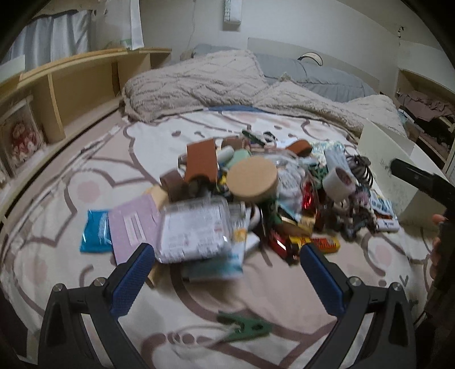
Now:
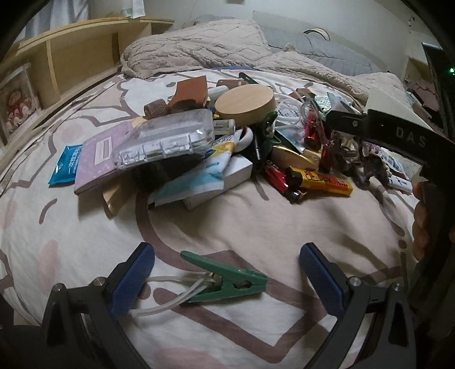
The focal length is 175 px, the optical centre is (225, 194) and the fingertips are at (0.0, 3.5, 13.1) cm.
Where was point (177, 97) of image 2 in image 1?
[191, 169]
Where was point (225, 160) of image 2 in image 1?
[242, 251]
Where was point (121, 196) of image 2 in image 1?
[158, 272]
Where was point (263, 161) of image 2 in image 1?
[268, 233]
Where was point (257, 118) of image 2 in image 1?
[263, 198]
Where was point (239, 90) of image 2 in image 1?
[247, 164]
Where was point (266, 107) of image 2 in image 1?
[271, 188]
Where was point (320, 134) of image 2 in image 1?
[315, 201]
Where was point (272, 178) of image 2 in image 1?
[275, 245]
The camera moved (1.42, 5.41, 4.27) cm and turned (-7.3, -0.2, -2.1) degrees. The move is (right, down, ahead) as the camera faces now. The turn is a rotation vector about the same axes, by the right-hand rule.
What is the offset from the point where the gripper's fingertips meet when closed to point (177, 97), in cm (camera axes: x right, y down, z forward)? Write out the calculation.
Match in image 1: (191, 169)
Lens distortion: too large to triangulate
Depth ≈ 18.4 cm
Right of the camera ≈ -5.9 cm
Down from the camera ≈ -11.9 cm
Offset = (right, down, depth) - fingertips = (-5.9, -11.9, 18.4) - (0.0, 3.5, 13.1) = (-5.9, -15.4, 5.3) cm
Between the fingers? no
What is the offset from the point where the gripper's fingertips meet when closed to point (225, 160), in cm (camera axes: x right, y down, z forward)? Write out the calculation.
Match in image 1: (242, 251)
Lens distortion: small
With the camera's turn undone = (242, 251) rotated by (7.3, 0.2, 2.1) degrees = (240, 228)
Parallax in y = 228 - 160 = 68 px
Pixels from centre = 228 - 194 = 34 px
Depth = (focal length · move down - pixels from centre · move ahead) / parallax = (175 · 5.41 - 34 · 4.27) / 68 = (946.75 - 145.18) / 68 = 801.57 / 68 = 11.8 cm
Right of the camera = (x - centre x) · depth / focal length = (225 - 225) · 11.8 / 175 = 0.0 cm
Down from the camera = (y - centre y) · depth / focal length = (160 - 194) · 11.8 / 175 = -2.3 cm
Offset = (right, down, depth) - fingertips = (0.0, -2.3, 11.8) - (0.0, 3.5, 13.1) = (0.0, -5.8, -1.3) cm
Between the fingers? no
